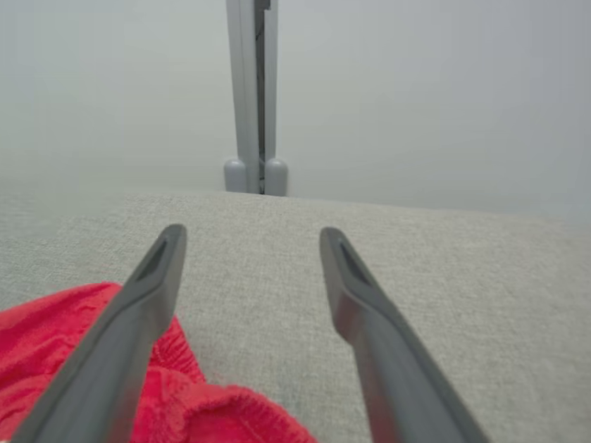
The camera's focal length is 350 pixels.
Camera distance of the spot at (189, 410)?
10.9 cm.
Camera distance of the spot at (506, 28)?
44.1 cm.
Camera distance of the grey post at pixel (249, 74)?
50.0 cm.
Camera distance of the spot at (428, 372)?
6.6 cm.
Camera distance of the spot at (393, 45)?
46.9 cm.
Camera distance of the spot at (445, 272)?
23.4 cm.
